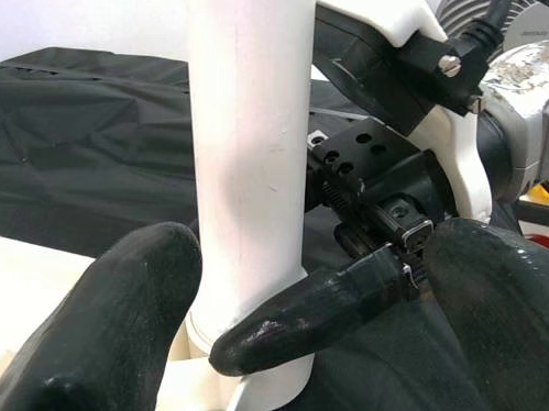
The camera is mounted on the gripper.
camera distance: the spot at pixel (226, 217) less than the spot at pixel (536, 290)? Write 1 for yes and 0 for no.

0

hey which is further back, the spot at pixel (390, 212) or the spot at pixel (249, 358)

the spot at pixel (390, 212)

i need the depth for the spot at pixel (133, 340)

0.066 metres

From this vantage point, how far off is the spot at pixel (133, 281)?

0.073 metres

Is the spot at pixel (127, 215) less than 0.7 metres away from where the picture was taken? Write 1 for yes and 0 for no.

1

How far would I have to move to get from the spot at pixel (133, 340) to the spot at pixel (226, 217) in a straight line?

0.089 metres

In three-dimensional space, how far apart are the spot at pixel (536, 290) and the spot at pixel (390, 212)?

0.091 metres

